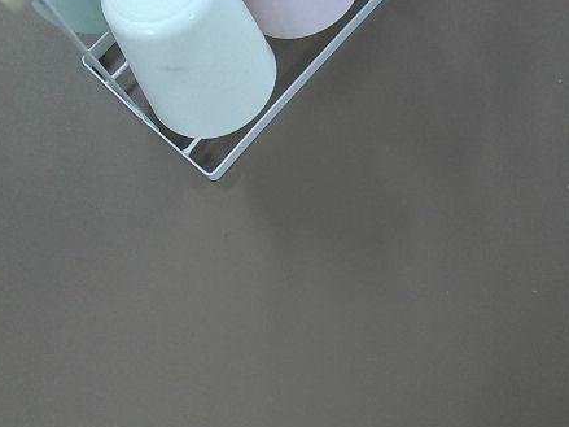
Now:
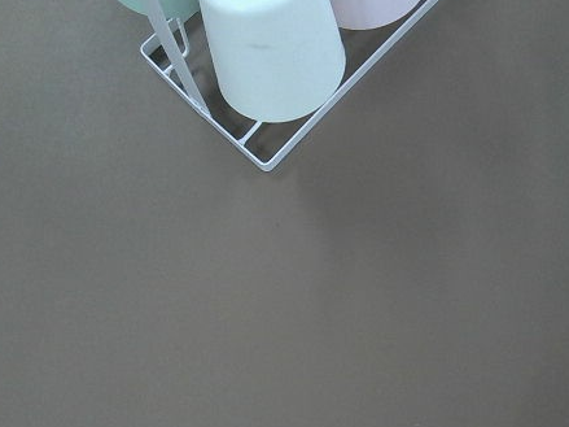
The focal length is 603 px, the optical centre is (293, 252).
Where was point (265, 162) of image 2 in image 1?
[210, 173]
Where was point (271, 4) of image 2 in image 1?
[178, 27]
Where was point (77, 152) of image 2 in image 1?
[23, 167]
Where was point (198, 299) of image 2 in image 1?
[148, 312]
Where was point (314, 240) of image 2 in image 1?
[262, 250]
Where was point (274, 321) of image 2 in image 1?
[223, 333]
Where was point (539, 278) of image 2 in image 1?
[490, 282]
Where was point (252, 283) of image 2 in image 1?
[201, 295]
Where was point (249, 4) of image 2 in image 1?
[155, 28]
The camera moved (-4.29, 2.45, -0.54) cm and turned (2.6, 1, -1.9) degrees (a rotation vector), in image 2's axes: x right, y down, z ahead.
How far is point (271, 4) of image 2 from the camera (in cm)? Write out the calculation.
Match in image 1: (178, 27)
Lens distortion: small
With the camera's turn undone = (178, 27) rotated by (-2.6, -1, 1.9) degrees = (176, 53)
Disparity in x = 176 - 271 = -95 px
Pixels from centre = 176 - 293 = -117 px
Depth = (focal length * move right - pixels from centre * move ahead) / disparity = (603 * (-4.29) - (-117) * (-0.54)) / (-95) = (-2586.87 - 63.18) / (-95) = -2650.05 / (-95) = 27.9 cm
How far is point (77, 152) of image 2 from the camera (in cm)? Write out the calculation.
Match in image 1: (23, 167)
Lens distortion: small
With the camera's turn undone = (23, 167) rotated by (-2.6, -1, 1.9) degrees = (14, 185)
Disparity in x = 14 - 77 = -63 px
Pixels from centre = 14 - 293 = -279 px
Depth = (focal length * move right - pixels from centre * move ahead) / disparity = (603 * (-4.29) - (-279) * (-0.54)) / (-63) = (-2586.87 - 150.66) / (-63) = -2737.53 / (-63) = 43.5 cm
